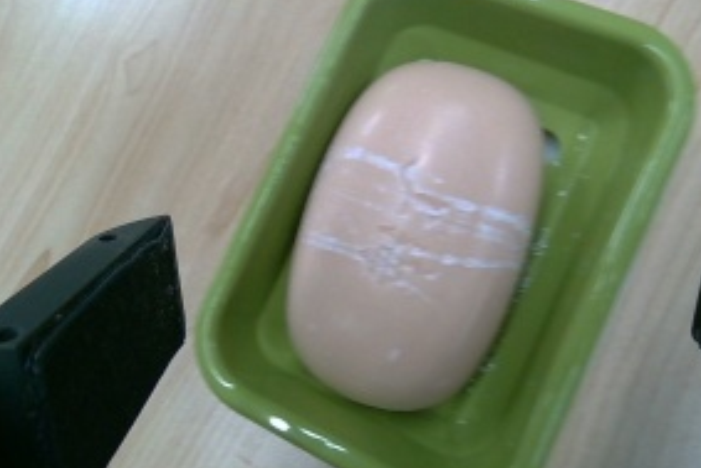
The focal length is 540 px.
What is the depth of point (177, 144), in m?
0.192
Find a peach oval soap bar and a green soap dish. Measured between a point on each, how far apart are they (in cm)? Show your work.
Peach oval soap bar: pixel (412, 243), depth ≈ 13.3 cm
Green soap dish: pixel (452, 456), depth ≈ 14.2 cm
Difference in the image plane ≈ 5.8 cm
Depth difference = 14.2 − 13.3 = 0.9 cm
Total distance = √(difference in the image plane² + depth difference²) = √(5.8² + 0.9²) = 5.9 cm
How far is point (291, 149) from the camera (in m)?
0.143
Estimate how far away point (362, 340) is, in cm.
13.5
